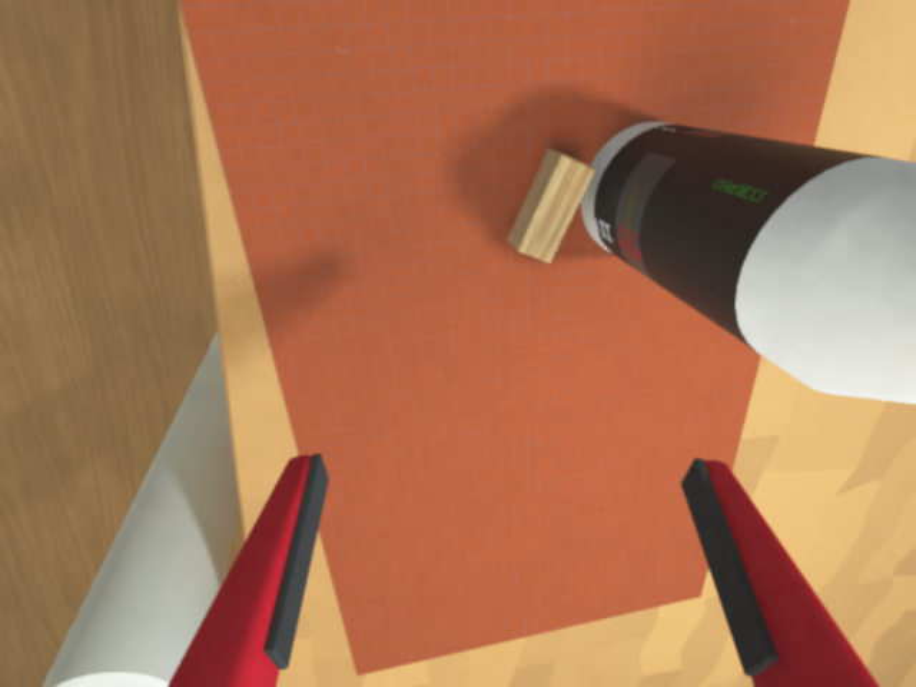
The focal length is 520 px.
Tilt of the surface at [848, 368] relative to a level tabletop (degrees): 64 deg
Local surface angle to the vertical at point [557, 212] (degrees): 90 deg
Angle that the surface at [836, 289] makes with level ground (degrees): 64 deg
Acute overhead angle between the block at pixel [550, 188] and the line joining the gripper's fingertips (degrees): 68 deg
